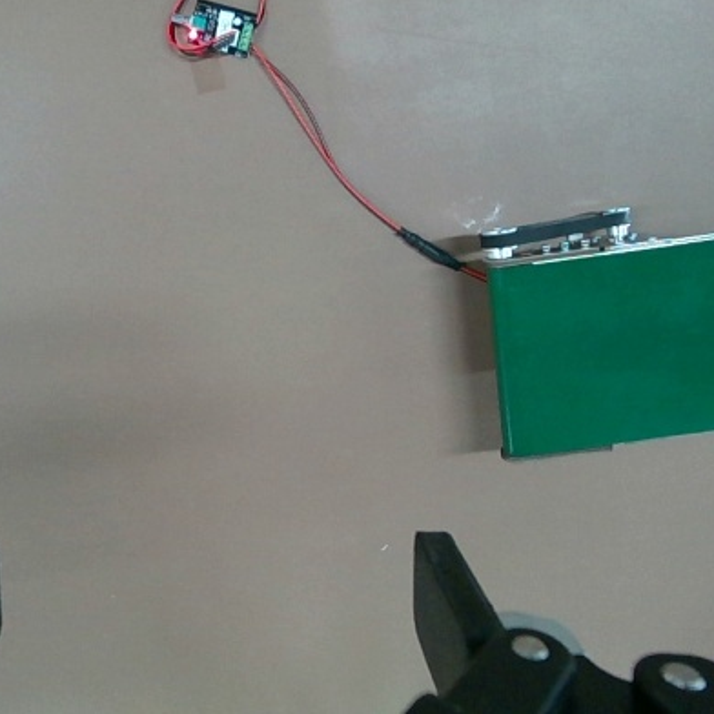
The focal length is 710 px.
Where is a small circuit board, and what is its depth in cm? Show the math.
Pixel: (219, 22)
Edge pixels: (192, 21), (252, 37)
Apparent size = √((252 − 192)² + (37 − 21)²) = 62 px
Actual size ≈ 4.8 cm
Distance = focal length × actual size / apparent size = 710 × 4.8 / 62 = 55.0 cm
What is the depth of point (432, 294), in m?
0.592
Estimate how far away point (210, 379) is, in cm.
60.8
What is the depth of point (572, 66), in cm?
56.0
